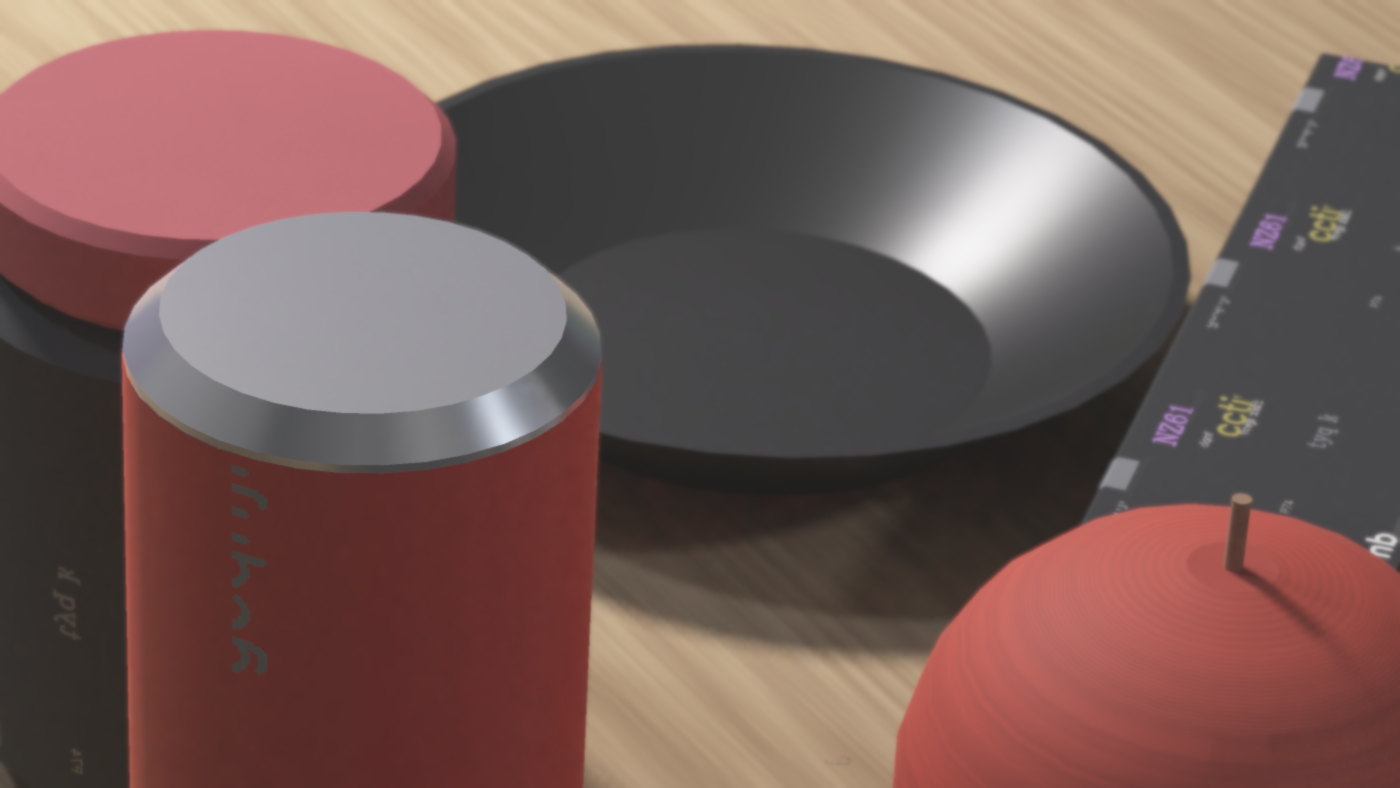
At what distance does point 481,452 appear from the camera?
1.601ft

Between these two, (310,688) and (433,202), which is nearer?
(310,688)

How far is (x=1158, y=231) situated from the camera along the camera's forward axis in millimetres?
761

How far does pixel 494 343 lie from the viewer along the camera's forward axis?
1.639 ft

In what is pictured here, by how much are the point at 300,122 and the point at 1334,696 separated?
0.534 ft

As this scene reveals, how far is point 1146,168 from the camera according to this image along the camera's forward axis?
832 mm

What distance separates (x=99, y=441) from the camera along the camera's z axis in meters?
0.605

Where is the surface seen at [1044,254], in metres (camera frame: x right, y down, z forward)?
(0.059, -0.024, 0.777)

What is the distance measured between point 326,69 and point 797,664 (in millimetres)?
121

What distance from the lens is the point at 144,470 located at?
0.500 m

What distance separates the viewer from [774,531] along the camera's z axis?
72.0 centimetres

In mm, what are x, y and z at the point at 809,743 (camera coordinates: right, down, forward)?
(16, 51, 670)

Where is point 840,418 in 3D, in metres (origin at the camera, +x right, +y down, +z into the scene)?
(0.023, 0.004, 0.743)

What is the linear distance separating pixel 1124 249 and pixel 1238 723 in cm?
21.5

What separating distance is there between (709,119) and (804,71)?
0.019 m

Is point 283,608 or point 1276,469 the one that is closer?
point 283,608

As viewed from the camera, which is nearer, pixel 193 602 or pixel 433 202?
pixel 193 602

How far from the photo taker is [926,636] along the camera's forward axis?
696mm

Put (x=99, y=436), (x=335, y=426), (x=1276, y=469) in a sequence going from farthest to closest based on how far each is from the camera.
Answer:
(x=1276, y=469)
(x=99, y=436)
(x=335, y=426)

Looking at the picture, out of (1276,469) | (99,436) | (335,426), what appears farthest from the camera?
(1276,469)

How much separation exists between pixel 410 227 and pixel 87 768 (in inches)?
5.60

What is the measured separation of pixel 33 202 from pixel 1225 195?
291 mm

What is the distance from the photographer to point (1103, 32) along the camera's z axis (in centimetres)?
88.0
